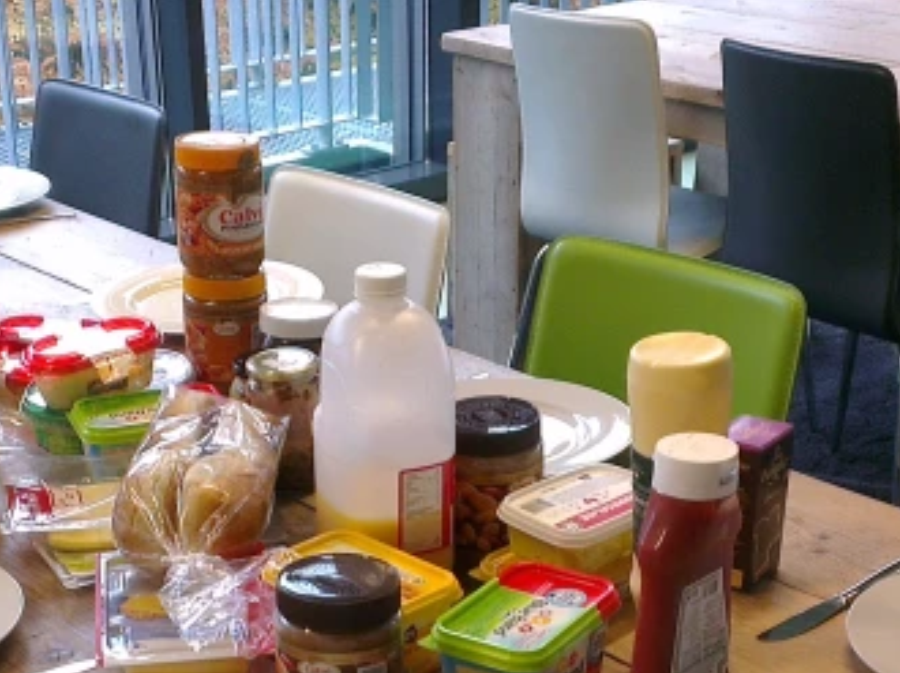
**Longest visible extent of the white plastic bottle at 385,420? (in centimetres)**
21.1

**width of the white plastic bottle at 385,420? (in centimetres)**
10.5

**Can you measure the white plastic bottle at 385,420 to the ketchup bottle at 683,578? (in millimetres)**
303

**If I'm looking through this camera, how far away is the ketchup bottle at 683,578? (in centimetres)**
154.0

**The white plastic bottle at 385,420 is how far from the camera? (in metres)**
1.740

